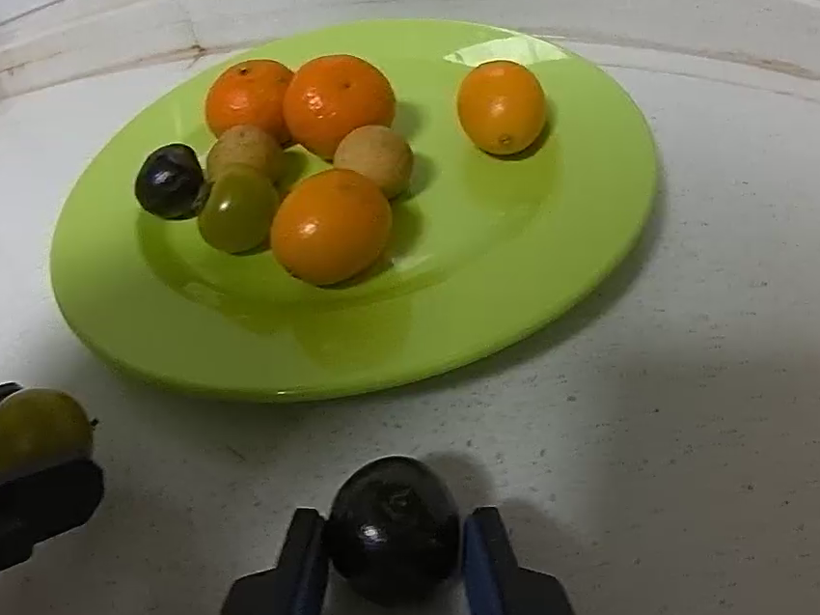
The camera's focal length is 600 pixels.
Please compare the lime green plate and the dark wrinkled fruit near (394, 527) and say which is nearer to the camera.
dark wrinkled fruit
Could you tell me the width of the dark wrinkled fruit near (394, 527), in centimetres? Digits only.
2.6
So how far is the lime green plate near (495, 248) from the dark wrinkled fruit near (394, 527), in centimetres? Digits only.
9.1
